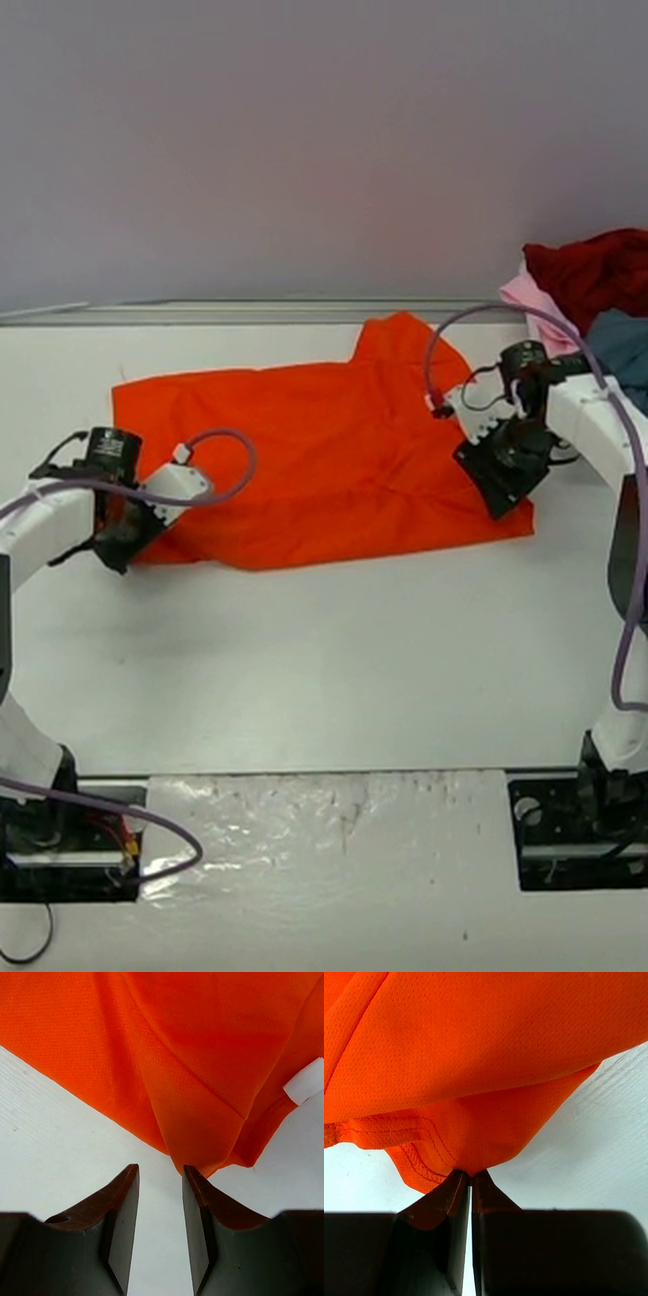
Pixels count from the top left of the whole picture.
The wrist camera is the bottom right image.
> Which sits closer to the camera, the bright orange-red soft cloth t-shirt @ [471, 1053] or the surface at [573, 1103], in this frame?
the bright orange-red soft cloth t-shirt @ [471, 1053]
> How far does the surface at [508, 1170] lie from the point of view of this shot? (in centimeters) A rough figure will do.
16 centimeters from the camera.
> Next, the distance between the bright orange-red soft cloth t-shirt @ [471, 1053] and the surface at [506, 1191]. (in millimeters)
It comes to 99 millimeters.
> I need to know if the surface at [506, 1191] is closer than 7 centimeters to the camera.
no
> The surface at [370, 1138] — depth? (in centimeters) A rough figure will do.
The surface at [370, 1138] sits about 12 centimeters away.
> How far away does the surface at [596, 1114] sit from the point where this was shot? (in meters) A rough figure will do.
Somewhere near 0.13 meters.
